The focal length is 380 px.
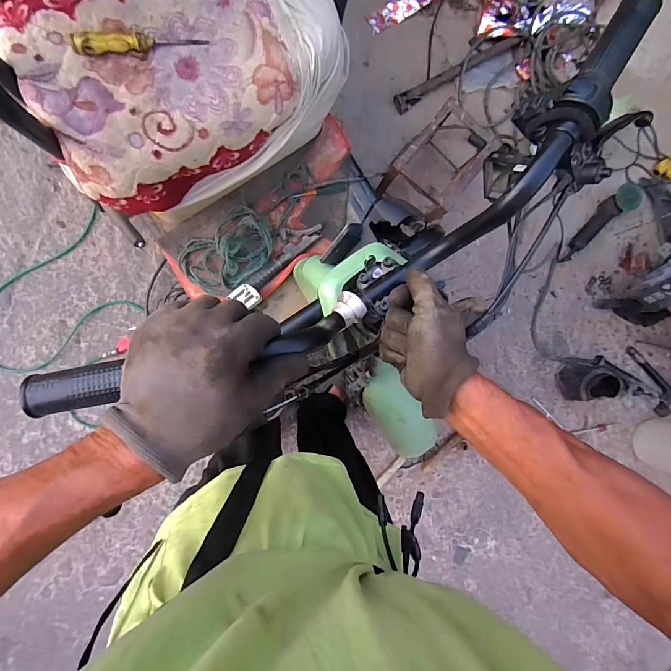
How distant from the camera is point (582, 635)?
1.556 metres

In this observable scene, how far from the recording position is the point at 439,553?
4.749 feet

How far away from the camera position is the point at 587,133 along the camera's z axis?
344 millimetres

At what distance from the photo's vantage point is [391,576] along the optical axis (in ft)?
1.203

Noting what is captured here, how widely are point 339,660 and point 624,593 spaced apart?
221 mm

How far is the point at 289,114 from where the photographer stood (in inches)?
27.43

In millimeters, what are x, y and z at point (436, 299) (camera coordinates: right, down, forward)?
(96, -36, 365)

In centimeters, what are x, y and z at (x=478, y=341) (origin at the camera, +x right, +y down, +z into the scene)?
(52.1, 1.6, 141.4)

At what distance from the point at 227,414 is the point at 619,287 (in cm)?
170.5

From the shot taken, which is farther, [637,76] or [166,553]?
[637,76]

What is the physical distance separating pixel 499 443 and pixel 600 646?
186.1cm

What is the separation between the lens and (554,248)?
1.396 meters

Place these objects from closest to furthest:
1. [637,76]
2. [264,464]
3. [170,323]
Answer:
[170,323] → [264,464] → [637,76]

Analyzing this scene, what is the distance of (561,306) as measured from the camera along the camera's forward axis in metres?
1.461

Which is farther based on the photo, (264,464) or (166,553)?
(264,464)

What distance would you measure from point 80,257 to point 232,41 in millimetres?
958

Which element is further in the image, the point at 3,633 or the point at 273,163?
the point at 3,633

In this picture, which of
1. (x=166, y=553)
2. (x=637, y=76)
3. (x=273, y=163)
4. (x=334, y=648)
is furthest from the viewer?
(x=637, y=76)

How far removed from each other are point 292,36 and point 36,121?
43.0 centimetres

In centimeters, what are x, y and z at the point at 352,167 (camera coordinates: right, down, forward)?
(4.7, -48.2, 106.4)

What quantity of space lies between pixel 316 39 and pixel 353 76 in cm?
80.7

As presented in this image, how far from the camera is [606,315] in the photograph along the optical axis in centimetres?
148.9

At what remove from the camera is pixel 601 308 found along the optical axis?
1475mm
